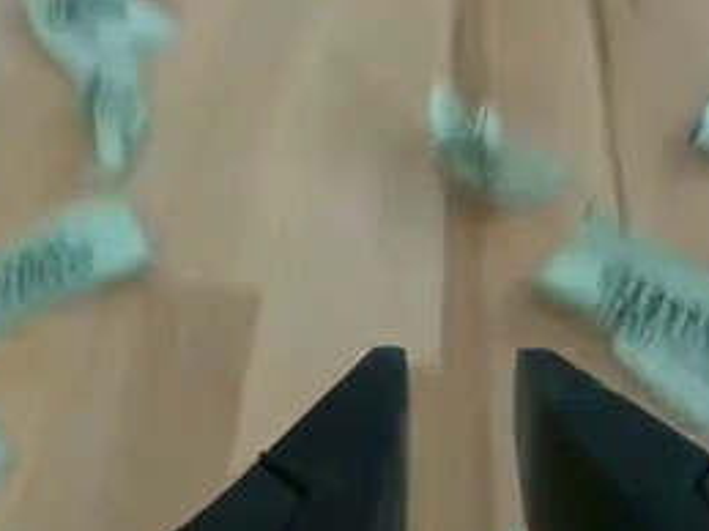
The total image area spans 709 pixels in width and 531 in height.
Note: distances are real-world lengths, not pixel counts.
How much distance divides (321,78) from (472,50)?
0.046 m

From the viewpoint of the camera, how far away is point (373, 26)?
0.277 metres

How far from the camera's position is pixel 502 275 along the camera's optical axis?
0.212 m

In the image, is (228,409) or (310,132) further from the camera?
(310,132)

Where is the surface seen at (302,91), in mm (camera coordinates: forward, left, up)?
(261, 15, 51)

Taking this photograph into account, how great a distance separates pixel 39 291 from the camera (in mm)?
220

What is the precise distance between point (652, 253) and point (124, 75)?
155mm

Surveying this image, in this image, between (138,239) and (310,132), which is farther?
(310,132)

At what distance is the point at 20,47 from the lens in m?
0.286

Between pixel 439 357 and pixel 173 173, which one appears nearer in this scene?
pixel 439 357

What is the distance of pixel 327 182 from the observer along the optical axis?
0.237 metres

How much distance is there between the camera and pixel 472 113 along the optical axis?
0.814 ft

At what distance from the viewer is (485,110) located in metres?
0.248

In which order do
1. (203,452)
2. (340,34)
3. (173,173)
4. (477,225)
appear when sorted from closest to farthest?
(203,452)
(477,225)
(173,173)
(340,34)

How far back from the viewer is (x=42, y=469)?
0.192 meters

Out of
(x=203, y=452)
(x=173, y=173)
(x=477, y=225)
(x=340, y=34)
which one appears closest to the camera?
(x=203, y=452)

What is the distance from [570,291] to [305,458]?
5.41 inches

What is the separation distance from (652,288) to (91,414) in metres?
0.128

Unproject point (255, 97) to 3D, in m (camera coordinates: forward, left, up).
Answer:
(0.261, 0.028, 0.049)

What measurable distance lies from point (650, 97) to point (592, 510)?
0.632 feet

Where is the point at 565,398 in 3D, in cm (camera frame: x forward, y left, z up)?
(9.0, -2.1, -1.3)

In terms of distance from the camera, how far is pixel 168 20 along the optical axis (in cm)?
28.9

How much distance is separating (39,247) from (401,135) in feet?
0.324
